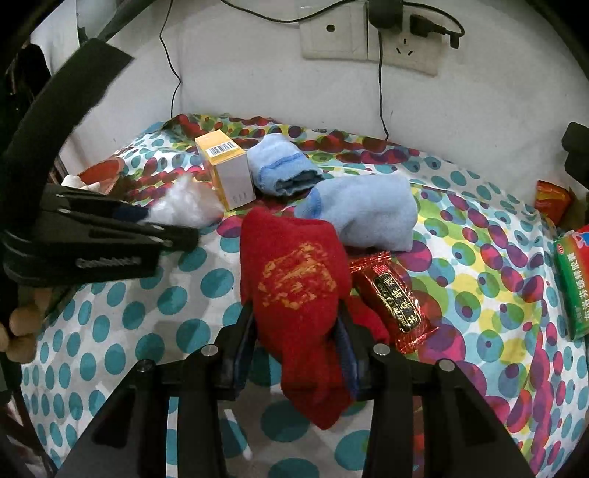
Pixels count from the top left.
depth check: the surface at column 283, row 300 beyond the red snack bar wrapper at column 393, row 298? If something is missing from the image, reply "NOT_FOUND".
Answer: no
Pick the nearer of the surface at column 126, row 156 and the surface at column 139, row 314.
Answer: surface at column 139, row 314
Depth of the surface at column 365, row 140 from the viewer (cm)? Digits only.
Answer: 25.9
